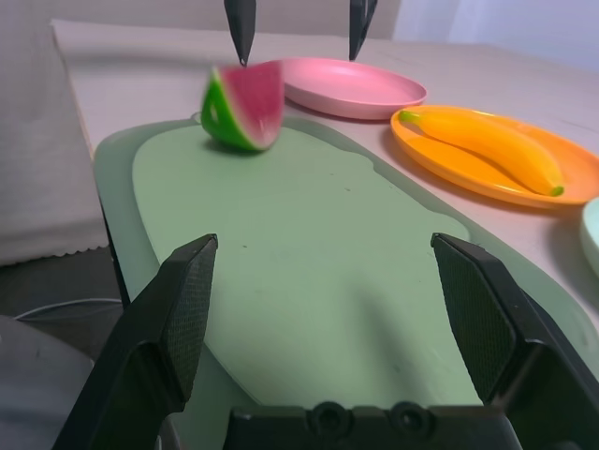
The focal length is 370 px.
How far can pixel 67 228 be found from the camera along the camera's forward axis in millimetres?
1112

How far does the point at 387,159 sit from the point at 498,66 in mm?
616

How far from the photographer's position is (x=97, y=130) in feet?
0.917

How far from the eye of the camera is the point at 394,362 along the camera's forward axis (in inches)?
6.02

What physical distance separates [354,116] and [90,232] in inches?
41.93

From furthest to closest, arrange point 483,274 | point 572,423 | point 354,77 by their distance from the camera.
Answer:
point 354,77 > point 483,274 > point 572,423

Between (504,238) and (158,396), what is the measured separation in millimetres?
231

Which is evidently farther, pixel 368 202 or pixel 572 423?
pixel 368 202

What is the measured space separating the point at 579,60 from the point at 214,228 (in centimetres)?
106.5

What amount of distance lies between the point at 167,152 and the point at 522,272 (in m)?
0.245

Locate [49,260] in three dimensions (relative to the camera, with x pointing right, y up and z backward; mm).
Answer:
(-760, -110, -1130)

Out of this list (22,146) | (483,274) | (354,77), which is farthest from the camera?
(22,146)

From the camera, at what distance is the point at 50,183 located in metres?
1.016

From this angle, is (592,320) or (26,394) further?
(26,394)

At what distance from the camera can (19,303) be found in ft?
3.246

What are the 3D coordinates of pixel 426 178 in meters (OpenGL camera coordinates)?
(0.104, 0.036, -0.289)

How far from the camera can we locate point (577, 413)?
6.7cm

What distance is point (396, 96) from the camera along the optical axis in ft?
1.468

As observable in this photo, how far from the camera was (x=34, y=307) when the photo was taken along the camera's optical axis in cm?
99.0

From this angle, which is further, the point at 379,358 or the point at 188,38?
the point at 188,38

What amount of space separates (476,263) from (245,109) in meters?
0.208

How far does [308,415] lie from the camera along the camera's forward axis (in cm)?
6.3

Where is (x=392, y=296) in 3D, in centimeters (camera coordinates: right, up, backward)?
(4.9, -3.6, -18.2)
